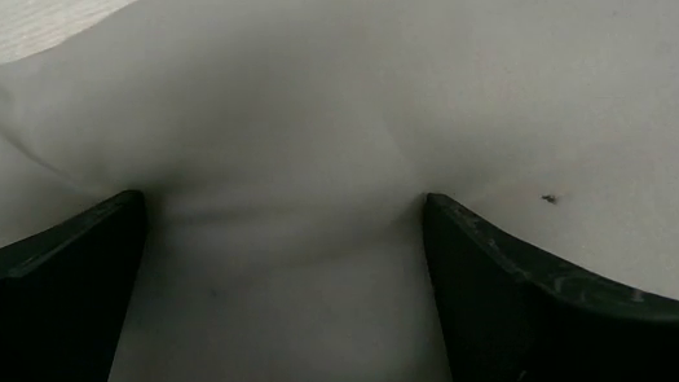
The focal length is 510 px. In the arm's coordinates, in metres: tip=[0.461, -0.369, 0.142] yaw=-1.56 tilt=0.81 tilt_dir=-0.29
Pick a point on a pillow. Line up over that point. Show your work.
Pillow: at (505, 48)
Where the gripper would land: (282, 204)
Error right in the picture ≈ 0.074 m
Error up in the picture ≈ 0.046 m
Picture right, in the arm's axes = (cos(yaw), sin(yaw)) = (cos(-1.56), sin(-1.56)) = (0.011, -1.000)
Picture up, in the arm's axes = (-sin(yaw), cos(yaw)) = (1.000, 0.011)
Move = error right × picture right + error up × picture up = 0.074 × (0.011, -1.000) + 0.046 × (1.000, 0.011) = (0.047, -0.073) m
Target = tip + move = (0.461, -0.369) + (0.047, -0.073) = (0.508, -0.442) m
Length of the move = √(0.047² + (-0.073)²) = 0.087 m
Already lined up (within 0.02 m)? 0.087 ≥ 0.02, so no
